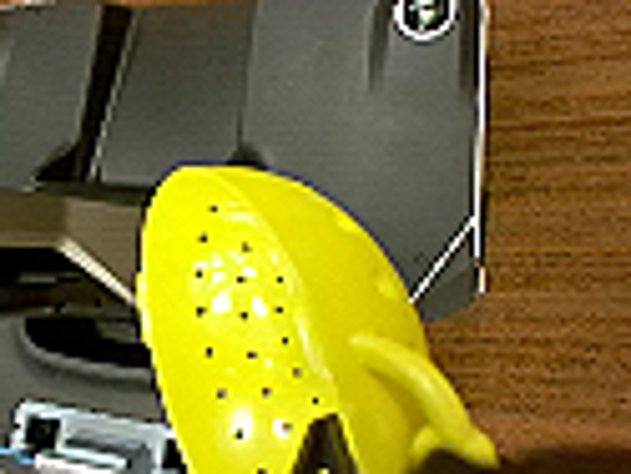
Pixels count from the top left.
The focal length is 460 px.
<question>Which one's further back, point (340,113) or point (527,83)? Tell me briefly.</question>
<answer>Point (527,83) lies farther out.</answer>
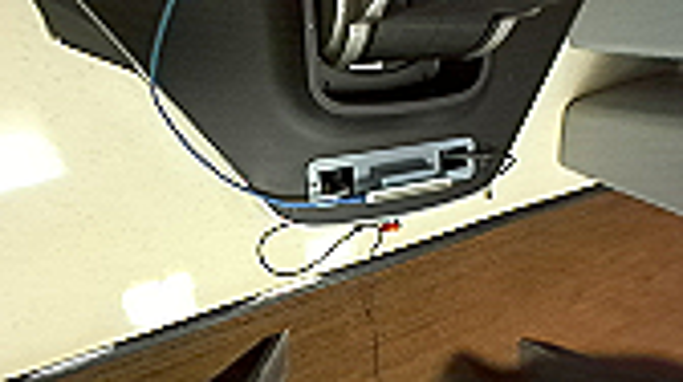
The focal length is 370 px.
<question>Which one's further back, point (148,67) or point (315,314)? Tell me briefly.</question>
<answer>Point (315,314) lies farther out.</answer>
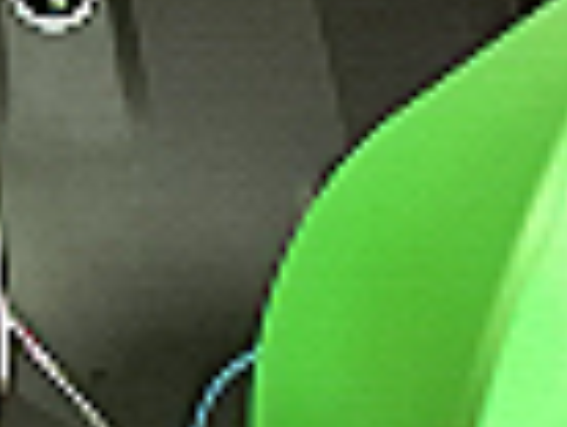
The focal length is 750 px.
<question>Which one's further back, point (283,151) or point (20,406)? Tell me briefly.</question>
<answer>Point (283,151) lies farther out.</answer>
